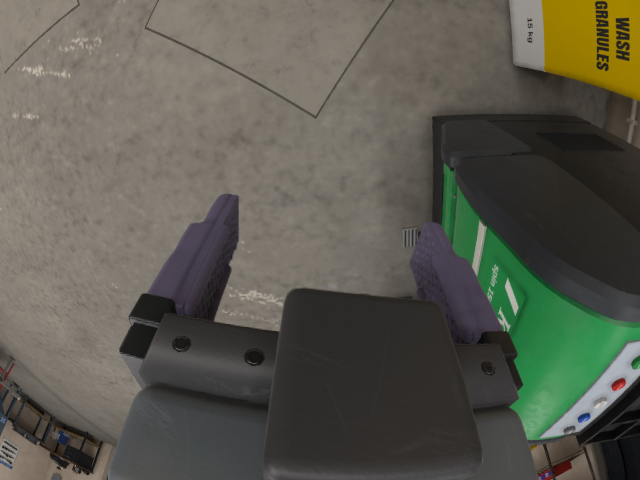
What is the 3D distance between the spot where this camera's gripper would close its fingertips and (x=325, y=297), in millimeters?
105

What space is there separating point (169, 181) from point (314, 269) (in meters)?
0.772

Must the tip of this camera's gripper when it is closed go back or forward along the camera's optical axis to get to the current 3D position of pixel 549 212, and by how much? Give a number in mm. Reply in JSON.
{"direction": "forward", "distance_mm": 257}

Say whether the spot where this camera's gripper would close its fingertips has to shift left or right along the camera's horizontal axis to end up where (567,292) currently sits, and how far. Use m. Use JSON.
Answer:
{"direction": "right", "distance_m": 0.331}

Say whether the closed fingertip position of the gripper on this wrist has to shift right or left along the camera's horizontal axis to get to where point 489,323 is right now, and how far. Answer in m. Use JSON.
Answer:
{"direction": "right", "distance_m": 0.056}

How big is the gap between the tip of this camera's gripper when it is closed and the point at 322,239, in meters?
1.185

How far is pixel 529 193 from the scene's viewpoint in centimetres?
47.2

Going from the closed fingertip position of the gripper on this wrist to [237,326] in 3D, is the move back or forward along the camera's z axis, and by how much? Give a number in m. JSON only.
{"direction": "back", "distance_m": 0.086}

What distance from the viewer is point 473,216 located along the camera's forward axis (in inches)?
21.84

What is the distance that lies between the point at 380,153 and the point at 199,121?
0.699 m

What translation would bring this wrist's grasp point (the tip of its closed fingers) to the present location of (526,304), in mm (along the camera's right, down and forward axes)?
(327, 109, 252)

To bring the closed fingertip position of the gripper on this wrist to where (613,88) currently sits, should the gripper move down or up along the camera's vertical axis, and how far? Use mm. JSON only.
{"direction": "up", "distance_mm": 361}

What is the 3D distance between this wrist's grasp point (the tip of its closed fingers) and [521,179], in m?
0.551

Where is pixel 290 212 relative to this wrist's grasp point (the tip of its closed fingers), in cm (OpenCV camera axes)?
(-12.8, -10.9, 111.0)

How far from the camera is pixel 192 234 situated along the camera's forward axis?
0.114 m

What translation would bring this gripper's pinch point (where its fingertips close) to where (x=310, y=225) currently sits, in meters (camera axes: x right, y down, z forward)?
(-0.046, -0.057, 1.145)

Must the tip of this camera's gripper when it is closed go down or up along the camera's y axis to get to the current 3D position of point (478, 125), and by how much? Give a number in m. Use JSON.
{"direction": "up", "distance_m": 0.358}

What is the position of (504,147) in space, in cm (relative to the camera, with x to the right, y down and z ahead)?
(47.3, -23.7, 66.6)

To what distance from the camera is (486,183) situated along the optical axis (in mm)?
524

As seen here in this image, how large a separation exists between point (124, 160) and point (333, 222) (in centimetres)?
96.8
